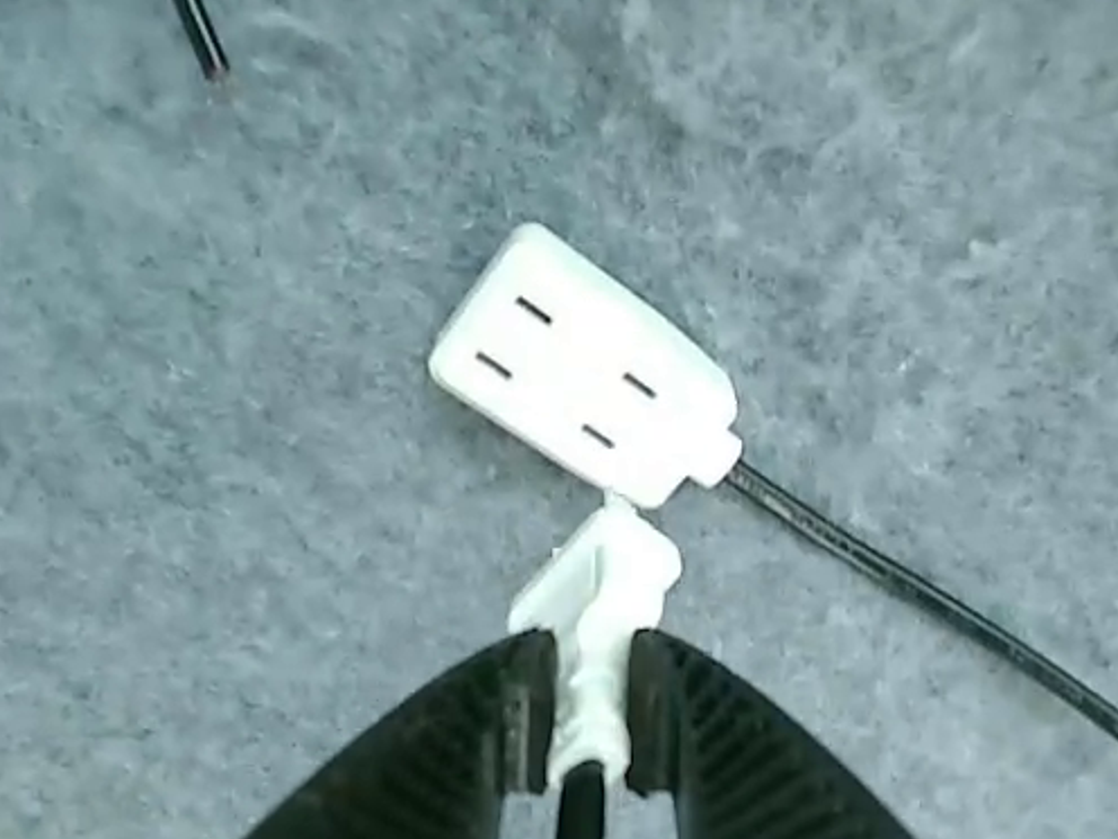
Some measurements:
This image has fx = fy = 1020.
### will need to grip the white plug @ 551,346, how wide is it
I need it in meters. A rough figure will do. Reply in plain English.
It's about 0.03 m across.

### Please tell me how long the white plug @ 551,346 is. I need it in meters. A rough figure will do. Reply in plain English.
Probably 0.06 m.

